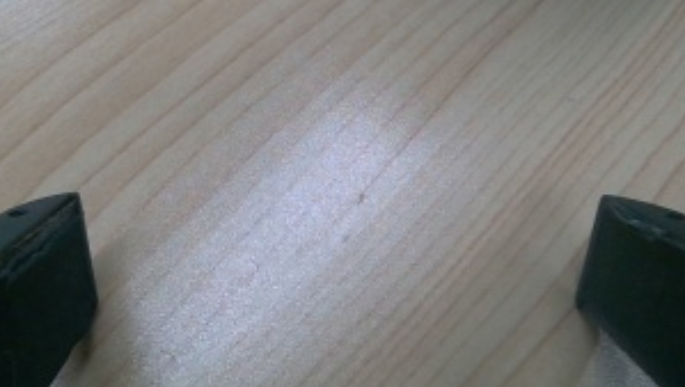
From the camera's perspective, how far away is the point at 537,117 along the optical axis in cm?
12.0

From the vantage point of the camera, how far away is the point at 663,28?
0.136m

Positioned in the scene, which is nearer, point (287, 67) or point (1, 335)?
point (1, 335)

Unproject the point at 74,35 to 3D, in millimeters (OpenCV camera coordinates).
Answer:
(-66, -39, 120)

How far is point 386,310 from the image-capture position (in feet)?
0.320

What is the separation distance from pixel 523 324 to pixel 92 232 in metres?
0.089

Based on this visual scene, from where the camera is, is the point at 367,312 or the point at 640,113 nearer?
the point at 367,312

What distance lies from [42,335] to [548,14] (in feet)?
0.443

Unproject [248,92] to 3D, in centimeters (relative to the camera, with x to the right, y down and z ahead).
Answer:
(-2.2, -2.3, 11.7)

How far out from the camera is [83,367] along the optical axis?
0.087 metres

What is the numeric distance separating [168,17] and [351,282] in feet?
0.267

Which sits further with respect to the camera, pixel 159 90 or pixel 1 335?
pixel 159 90

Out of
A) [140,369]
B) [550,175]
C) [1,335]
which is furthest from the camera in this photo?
[550,175]

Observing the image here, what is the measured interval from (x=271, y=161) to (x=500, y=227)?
5.1 centimetres

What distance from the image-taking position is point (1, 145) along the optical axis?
10.5cm

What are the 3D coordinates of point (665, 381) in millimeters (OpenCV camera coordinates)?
(47, 28, 74)

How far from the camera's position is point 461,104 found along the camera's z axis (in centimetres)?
12.0

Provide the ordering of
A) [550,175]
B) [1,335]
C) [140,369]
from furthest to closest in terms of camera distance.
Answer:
[550,175] → [140,369] → [1,335]

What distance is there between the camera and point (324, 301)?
0.097m

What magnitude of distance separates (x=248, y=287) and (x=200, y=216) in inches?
0.73

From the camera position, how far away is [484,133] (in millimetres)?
117

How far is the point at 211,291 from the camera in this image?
0.096 meters
